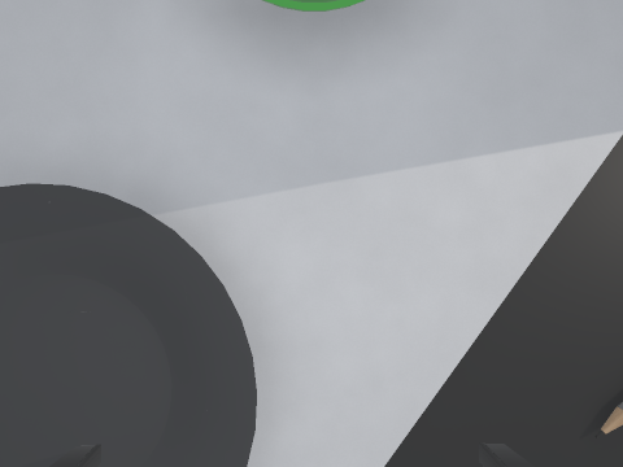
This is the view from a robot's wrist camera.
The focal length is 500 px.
Q: Give the 3D distance separating the surface at (449,449) and the plate at (53,339). Use centimeters. A rough figure will do.
A: 20 cm.
Q: The surface at (135,343) — depth, in centimeters? A rough figure will do.
A: 23 cm.
Q: Can you tell how far the surface at (534,136) is from the camera, in centimeters? A rough figure will do.
A: 24 cm.
Q: Find the real distance, not the image one, between the surface at (415,247) and the surface at (47,53). Use centimeters. A rough figure will do.
A: 20 cm.
Q: does the plate at (53,339) sit further than 50 cm away from the lens
A: No.
